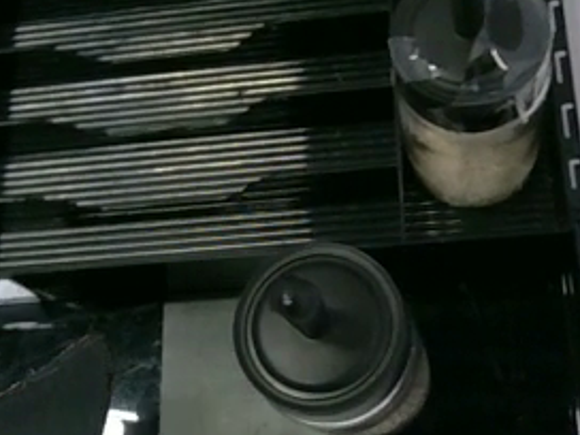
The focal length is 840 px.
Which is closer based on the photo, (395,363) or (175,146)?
(395,363)

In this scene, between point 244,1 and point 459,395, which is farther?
point 244,1

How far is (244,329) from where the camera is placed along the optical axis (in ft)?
0.970

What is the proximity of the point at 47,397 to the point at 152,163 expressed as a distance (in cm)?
31.7

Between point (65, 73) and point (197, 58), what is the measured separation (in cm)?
7.2

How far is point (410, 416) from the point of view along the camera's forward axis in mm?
355

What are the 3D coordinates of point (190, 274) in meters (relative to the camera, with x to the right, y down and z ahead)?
(-0.045, 0.026, 0.394)

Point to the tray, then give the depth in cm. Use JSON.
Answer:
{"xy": [167, 71], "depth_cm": 45.6}

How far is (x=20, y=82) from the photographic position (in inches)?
18.32

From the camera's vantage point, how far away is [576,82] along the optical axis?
419 millimetres

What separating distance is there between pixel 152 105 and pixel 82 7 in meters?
0.074

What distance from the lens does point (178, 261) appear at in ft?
1.249

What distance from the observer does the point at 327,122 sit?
0.430 m

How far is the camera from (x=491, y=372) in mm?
378

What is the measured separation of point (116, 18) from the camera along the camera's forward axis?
473 millimetres

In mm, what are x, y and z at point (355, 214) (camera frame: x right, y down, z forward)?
(32, -1, 411)

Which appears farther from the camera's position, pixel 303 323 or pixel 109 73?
pixel 109 73

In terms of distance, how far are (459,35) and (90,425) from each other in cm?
21.5
